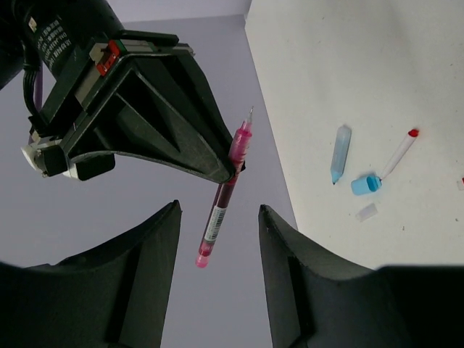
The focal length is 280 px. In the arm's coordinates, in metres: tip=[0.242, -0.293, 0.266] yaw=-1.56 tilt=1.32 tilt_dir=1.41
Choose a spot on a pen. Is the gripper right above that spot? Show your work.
Pen: pixel (239, 148)
Spot straight below the gripper: right of the image
Offset right in the image ≈ -0.024 m
Offset up in the image ≈ 0.019 m
Image right, in the arm's axes = (cos(yaw), sin(yaw)) = (cos(-1.56), sin(-1.56)) = (0.011, -1.000)
Image up, in the arm's axes = (-sin(yaw), cos(yaw)) = (1.000, 0.011)
Move = offset right × image right + offset up × image up = -0.024 × (0.011, -1.000) + 0.019 × (1.000, 0.011) = (0.019, 0.024) m
New position = tip + move = (0.242, -0.293) + (0.019, 0.024) = (0.261, -0.269) m
Distance to move = √(0.019² + 0.024²) = 0.031 m
Lined up (within 0.02 m)? 0.031 ≥ 0.02, so no
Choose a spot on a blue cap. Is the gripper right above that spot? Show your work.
Blue cap: pixel (365, 185)
Spot straight below the gripper: right of the image
Offset right in the image ≈ -0.137 m
Offset up in the image ≈ -0.158 m
Image right, in the arm's axes = (cos(yaw), sin(yaw)) = (cos(-1.56), sin(-1.56)) = (0.011, -1.000)
Image up, in the arm's axes = (-sin(yaw), cos(yaw)) = (1.000, 0.011)
Move = offset right × image right + offset up × image up = -0.137 × (0.011, -1.000) + (-0.158) × (1.000, 0.011) = (-0.160, 0.135) m
New position = tip + move = (0.242, -0.293) + (-0.160, 0.135) = (0.082, -0.158) m
Distance to move = √((-0.160)² + 0.135²) = 0.209 m
Lined up (within 0.02 m)? 0.209 ≥ 0.02, so no
